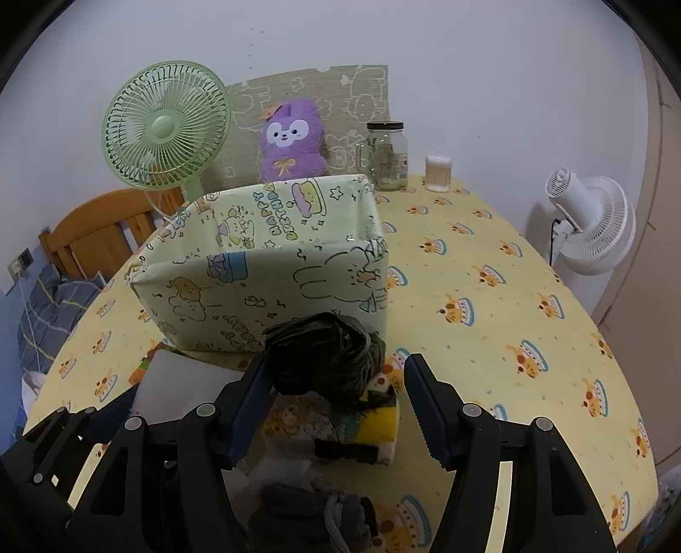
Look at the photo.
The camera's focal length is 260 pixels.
Prompt: Tell me the distance from the viewpoint to the box @ <264, 272>. I need it in cm. A rough figure will do.
Response: I'd estimate 15 cm.

Prompt: Quick sanity check: the spot at <423, 440> more than 8 cm out from the camera? Return a boolean.
Response: True

Prompt: Judge whether the yellow sponge pack @ <379, 426> lies more than 8.5 cm away from the camera. Return a boolean.
Response: True

